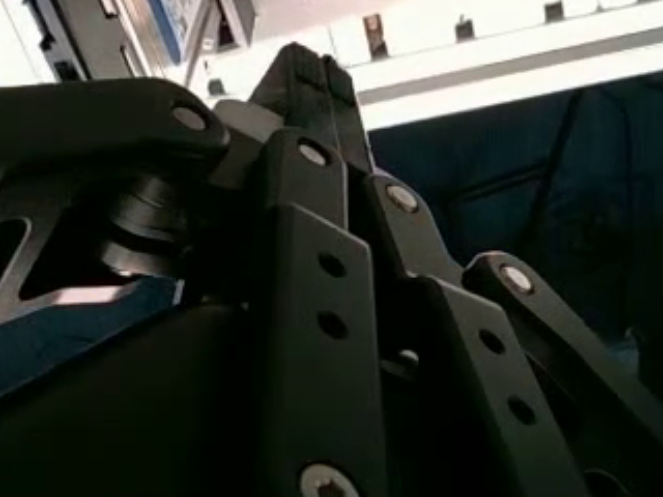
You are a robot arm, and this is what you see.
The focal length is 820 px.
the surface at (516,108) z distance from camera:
133.0 centimetres
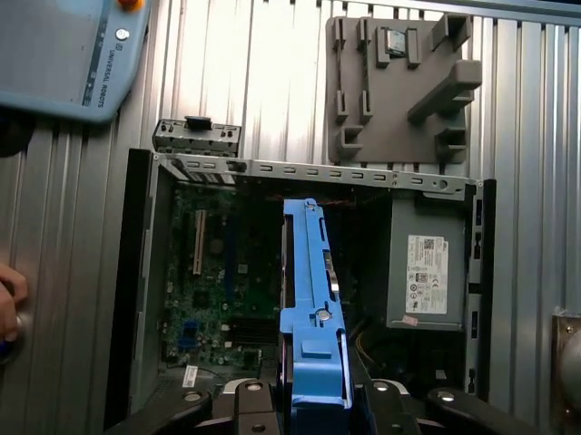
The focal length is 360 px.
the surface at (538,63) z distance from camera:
55.7 centimetres
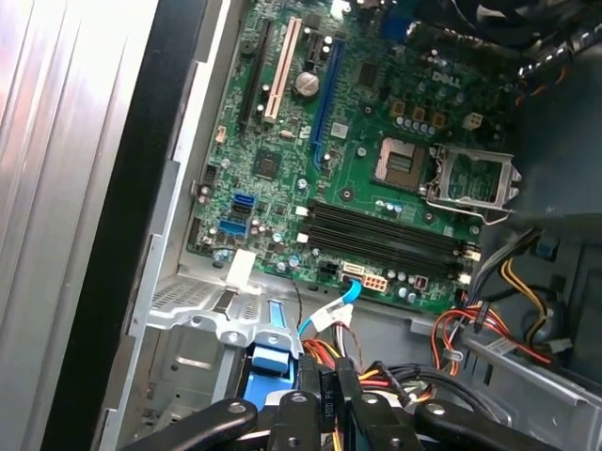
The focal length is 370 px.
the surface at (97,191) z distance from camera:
31.7 centimetres
